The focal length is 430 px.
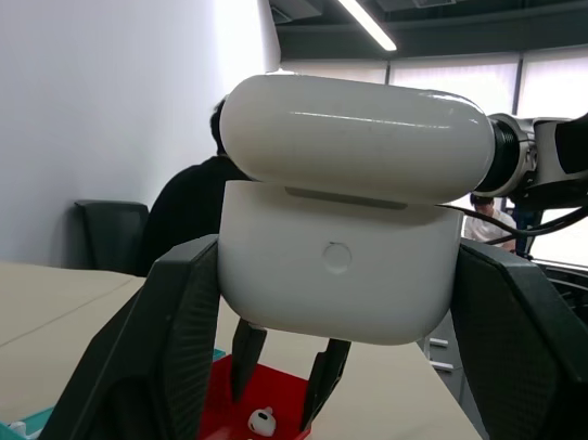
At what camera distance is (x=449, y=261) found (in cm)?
8.9

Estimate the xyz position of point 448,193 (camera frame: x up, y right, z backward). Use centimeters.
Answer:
(0.5, 2.9, -7.9)

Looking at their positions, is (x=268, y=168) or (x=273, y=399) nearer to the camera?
(x=268, y=168)

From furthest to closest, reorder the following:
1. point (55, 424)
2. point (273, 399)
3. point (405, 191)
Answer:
point (273, 399), point (405, 191), point (55, 424)

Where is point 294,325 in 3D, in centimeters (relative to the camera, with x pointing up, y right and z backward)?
(-2.3, 0.0, -9.2)

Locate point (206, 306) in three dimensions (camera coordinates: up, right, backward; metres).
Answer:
(-0.017, -0.017, -0.086)

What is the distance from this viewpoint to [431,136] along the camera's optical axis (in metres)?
0.075

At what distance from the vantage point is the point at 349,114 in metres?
0.076

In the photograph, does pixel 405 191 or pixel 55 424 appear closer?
pixel 55 424

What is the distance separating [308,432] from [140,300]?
0.896 feet

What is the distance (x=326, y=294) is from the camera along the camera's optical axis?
88 millimetres

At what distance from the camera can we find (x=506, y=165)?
348 millimetres

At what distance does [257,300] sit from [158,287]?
0.078ft

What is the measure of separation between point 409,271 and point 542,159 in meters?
0.324

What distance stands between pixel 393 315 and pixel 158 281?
1.83 inches

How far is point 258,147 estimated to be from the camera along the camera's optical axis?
8.0 cm

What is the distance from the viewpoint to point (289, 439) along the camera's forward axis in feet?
0.950

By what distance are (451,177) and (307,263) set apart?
0.033 m

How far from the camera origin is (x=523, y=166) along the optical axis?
349 mm

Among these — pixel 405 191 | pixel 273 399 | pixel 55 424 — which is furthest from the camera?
pixel 273 399

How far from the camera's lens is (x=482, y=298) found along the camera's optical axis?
82 millimetres

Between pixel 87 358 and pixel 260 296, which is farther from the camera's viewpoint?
pixel 260 296
